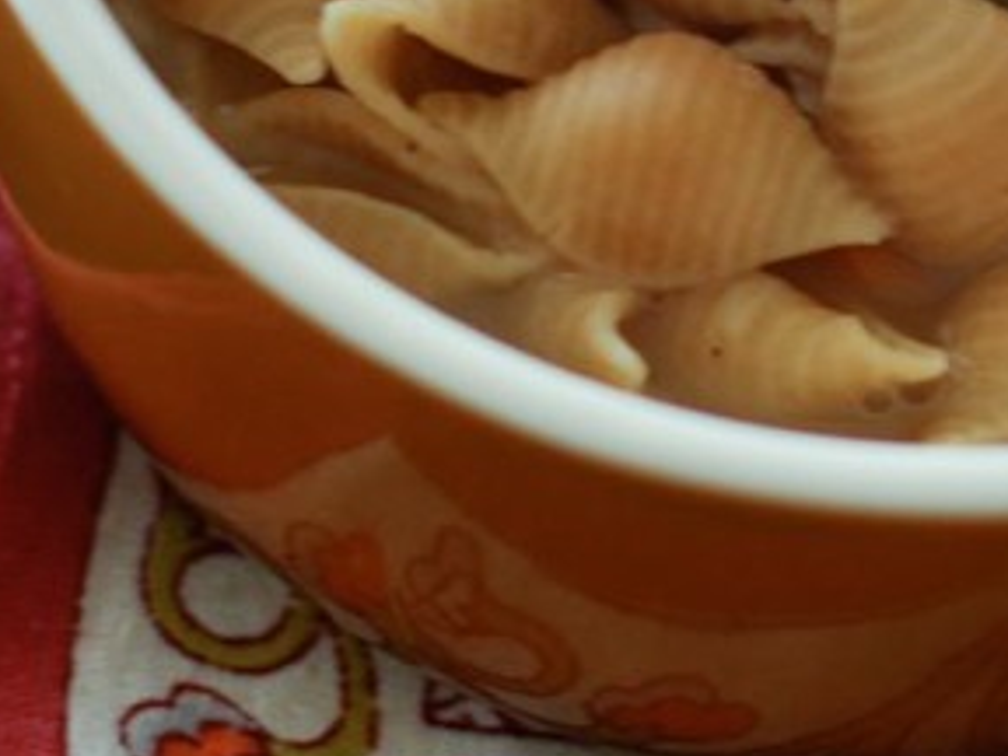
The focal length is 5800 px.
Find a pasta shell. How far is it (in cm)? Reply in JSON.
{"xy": [663, 166], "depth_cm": 36.6}
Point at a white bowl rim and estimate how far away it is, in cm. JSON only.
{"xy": [631, 418], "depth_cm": 33.9}
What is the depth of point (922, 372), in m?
0.361
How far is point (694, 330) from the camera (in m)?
0.368
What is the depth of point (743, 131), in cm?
36.9
